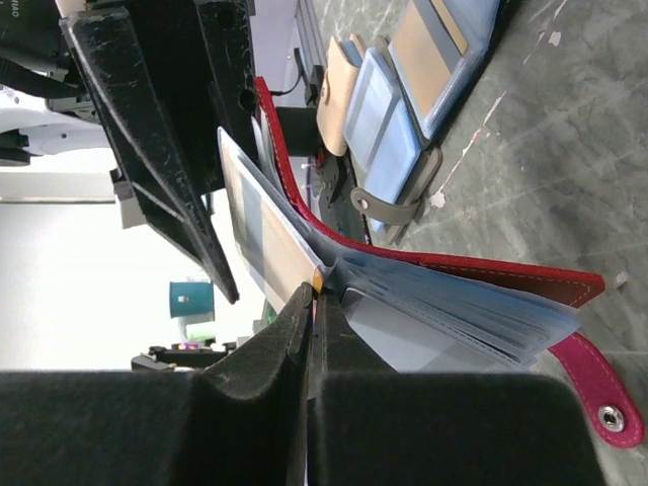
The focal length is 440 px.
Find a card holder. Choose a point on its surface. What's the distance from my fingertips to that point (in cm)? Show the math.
Where the fingertips would meet: pixel (316, 296), depth ≈ 14.9 cm
Card holder: pixel (344, 60), depth ≈ 43.2 cm
Forward = object depth − fingertip depth = 43.2 − 14.9 = 28.3 cm
Right of the fingertips ≈ 1.7 cm
Down from the fingertips ≈ -19.7 cm
Distance = √(forward² + right² + down²) = √(28.3² + 1.7² + (-19.7)²) = 34.5 cm
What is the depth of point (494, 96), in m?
0.24
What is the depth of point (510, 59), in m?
0.23
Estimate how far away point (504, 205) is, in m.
0.24
